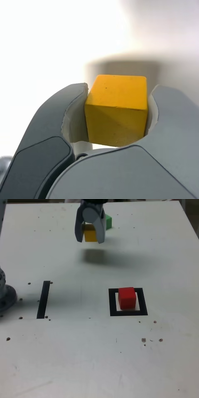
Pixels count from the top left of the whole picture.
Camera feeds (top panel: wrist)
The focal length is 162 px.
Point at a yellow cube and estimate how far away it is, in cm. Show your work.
Pixel: (116, 110)
Opposite edges: (84, 110), (147, 110)
Apparent span = 147 - 84 = 63 px
Physical span ≈ 3.9 cm
Distance from the camera = focal length · physical span / apparent span = 162 · 3.9 / 63 = 10.0 cm
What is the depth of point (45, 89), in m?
0.22
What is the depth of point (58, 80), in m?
0.20
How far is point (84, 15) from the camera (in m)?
0.15
